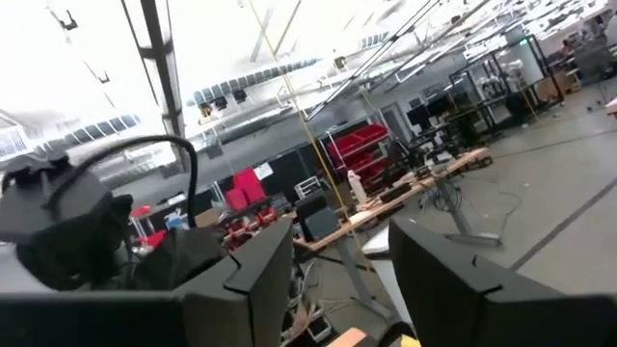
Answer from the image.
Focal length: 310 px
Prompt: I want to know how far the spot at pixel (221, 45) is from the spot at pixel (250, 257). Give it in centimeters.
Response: 372.7 cm

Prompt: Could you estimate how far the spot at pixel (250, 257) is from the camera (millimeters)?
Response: 73 mm

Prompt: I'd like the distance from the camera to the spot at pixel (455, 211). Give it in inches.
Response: 113.2 in

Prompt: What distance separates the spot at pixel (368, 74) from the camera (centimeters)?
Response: 515.1 cm

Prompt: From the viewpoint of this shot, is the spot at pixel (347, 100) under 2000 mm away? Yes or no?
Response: no

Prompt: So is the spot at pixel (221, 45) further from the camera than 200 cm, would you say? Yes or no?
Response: yes

